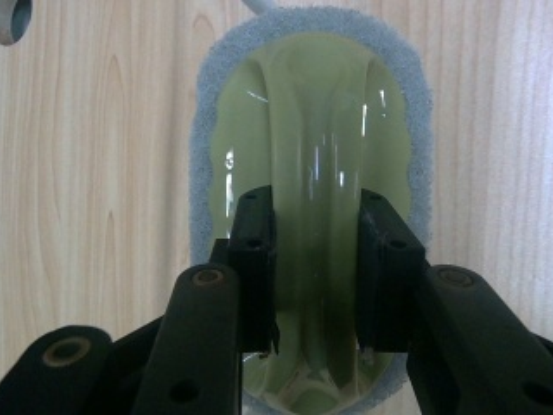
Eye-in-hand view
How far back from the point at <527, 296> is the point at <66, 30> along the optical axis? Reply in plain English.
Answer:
From the camera, the point at <66, 30> is more distant than the point at <527, 296> by 9.6 centimeters.
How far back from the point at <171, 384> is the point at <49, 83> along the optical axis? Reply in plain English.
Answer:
From the camera, the point at <49, 83> is more distant than the point at <171, 384> by 20.7 centimeters.
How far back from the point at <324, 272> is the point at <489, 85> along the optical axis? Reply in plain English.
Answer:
From the camera, the point at <489, 85> is more distant than the point at <324, 272> by 6.6 centimeters.
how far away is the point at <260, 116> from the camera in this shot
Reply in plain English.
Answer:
The point at <260, 116> sits 10.6 centimeters from the camera.
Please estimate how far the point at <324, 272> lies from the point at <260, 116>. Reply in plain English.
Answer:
The straight-line distance between the point at <324, 272> and the point at <260, 116> is 4.7 centimeters.
